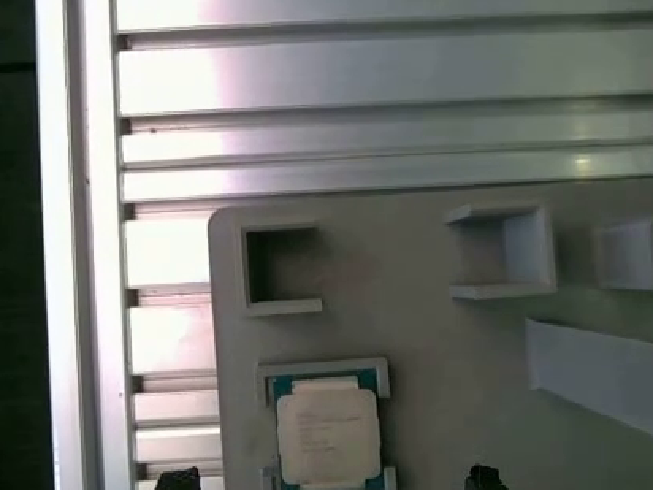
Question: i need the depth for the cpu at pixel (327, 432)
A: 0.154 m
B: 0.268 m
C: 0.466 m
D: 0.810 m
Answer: B

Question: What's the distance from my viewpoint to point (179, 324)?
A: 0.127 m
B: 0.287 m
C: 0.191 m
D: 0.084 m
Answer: B

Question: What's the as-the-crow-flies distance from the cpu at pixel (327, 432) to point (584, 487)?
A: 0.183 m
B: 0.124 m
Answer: B

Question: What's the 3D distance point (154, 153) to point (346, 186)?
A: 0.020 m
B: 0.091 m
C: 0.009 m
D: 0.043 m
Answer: B

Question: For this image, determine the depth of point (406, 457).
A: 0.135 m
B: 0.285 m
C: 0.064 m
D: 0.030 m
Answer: B

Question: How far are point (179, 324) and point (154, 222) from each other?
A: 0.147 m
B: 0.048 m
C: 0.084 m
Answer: B

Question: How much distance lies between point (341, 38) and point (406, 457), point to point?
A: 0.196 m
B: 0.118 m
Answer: A

